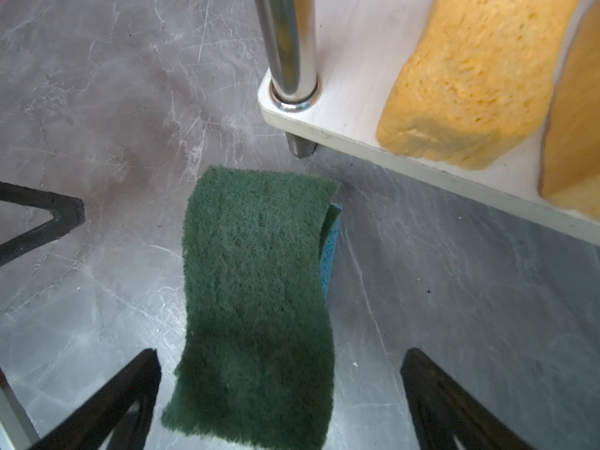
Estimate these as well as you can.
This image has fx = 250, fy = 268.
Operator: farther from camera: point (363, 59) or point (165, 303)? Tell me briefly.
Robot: That's point (165, 303).
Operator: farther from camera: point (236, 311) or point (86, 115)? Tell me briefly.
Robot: That's point (86, 115).
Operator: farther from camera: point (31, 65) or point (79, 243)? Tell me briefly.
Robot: That's point (31, 65).
